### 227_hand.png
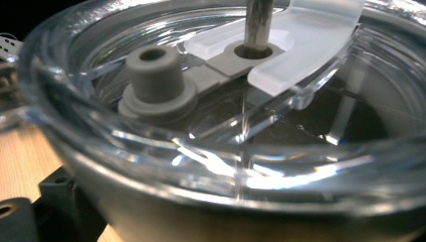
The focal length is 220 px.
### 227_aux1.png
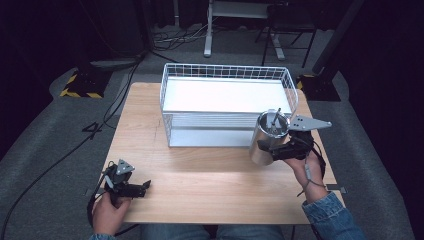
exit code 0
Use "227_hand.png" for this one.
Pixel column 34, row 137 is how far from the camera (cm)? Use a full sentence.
The distance between the camera and pixel column 34, row 137 comes out to 35.1 cm.
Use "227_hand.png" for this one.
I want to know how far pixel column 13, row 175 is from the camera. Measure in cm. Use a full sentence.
Pixel column 13, row 175 is at a depth of 30.0 cm.
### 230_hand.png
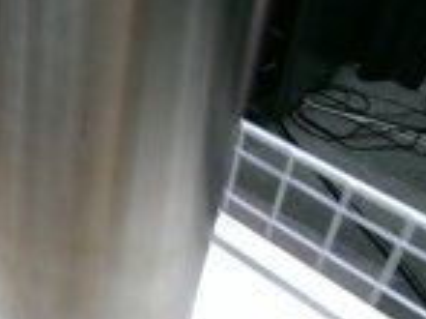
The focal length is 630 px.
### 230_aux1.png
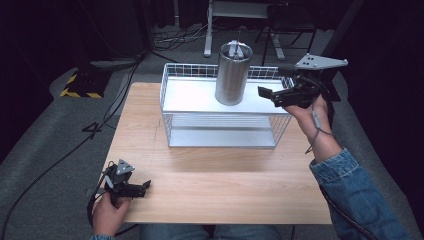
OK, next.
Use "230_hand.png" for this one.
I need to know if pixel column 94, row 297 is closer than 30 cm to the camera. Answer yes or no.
yes
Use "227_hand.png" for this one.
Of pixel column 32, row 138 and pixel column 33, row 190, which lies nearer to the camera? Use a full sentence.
Comparing pixel column 32, row 138 with pixel column 33, row 190, the nearer to the camera is pixel column 33, row 190.
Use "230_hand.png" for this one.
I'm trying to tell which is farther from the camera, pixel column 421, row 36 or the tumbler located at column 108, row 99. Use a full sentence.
Between pixel column 421, row 36 and the tumbler located at column 108, row 99, the greater distance from the camera belongs to pixel column 421, row 36.
